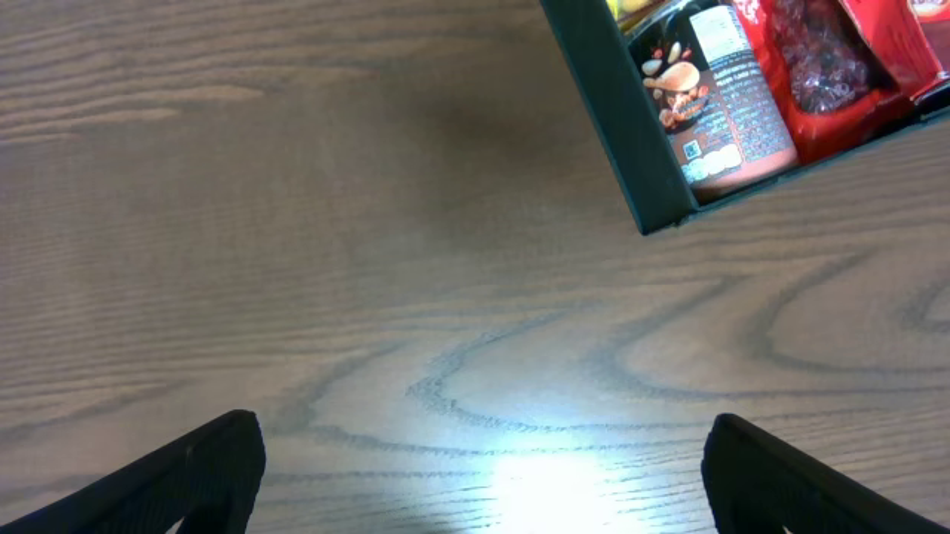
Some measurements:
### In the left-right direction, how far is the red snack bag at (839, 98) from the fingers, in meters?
0.191 m to the right.

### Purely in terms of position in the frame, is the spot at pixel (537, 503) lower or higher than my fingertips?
Lower.

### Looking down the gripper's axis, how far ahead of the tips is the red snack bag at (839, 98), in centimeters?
Approximately 19.6 cm.

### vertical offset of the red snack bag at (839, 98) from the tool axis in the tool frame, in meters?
0.041 m up.

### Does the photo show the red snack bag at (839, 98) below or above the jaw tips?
Above.

